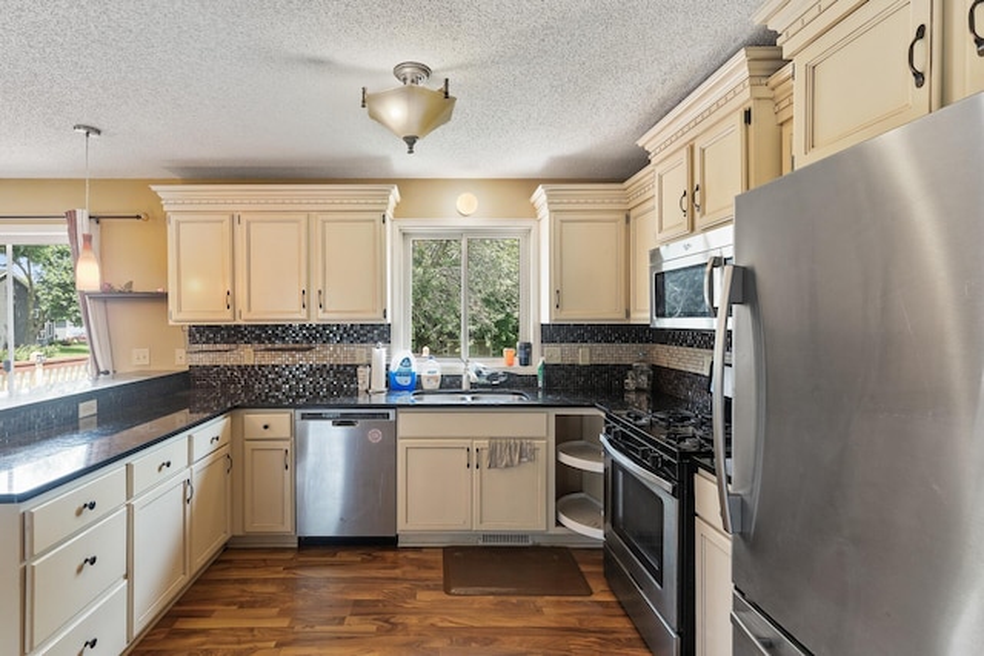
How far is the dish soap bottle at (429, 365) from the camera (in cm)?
350.0
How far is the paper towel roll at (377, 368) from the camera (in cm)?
342.0
